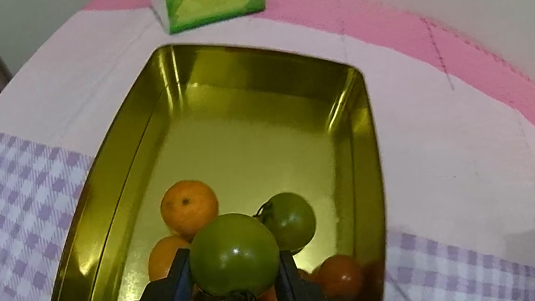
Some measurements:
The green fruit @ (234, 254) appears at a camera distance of 9.8 centimeters.
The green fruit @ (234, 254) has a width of 3.3 centimeters.
